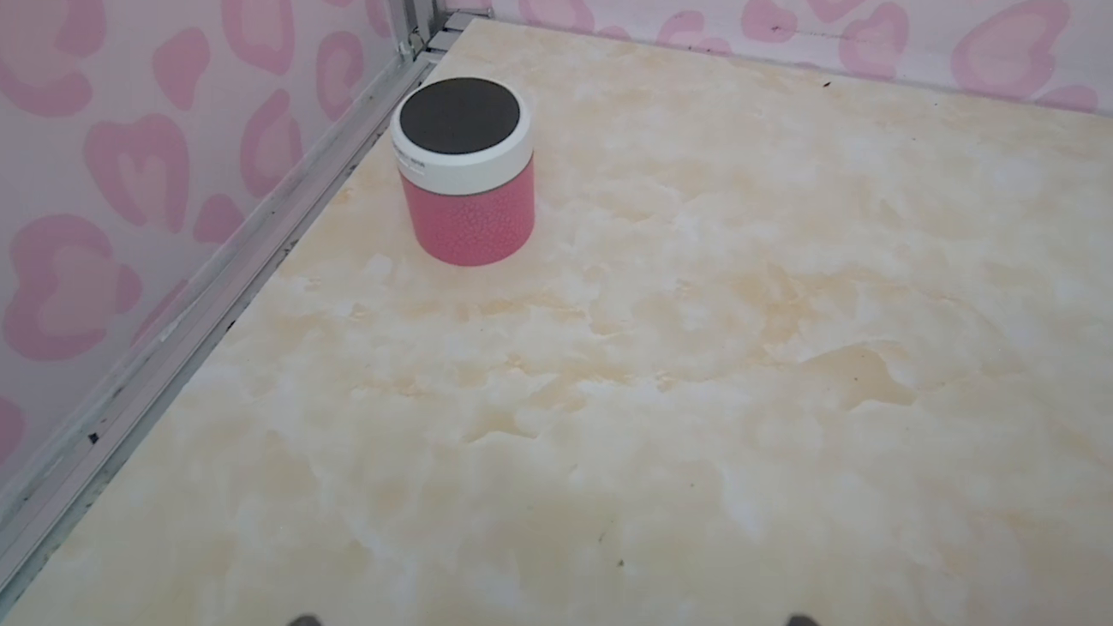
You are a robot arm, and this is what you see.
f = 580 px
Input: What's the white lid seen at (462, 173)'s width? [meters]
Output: 0.057 m
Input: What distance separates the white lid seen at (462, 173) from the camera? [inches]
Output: 9.3 in
